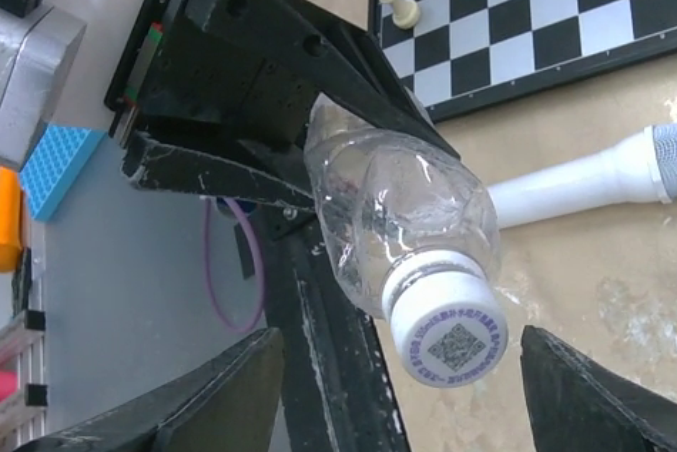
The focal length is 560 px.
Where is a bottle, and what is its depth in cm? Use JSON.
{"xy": [408, 217], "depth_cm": 17.0}
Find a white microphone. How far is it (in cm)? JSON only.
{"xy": [664, 163], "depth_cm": 32.8}
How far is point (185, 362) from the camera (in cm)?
58.5
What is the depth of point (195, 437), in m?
0.089
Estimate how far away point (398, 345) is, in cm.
14.1
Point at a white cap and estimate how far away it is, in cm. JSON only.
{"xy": [448, 324], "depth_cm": 13.8}
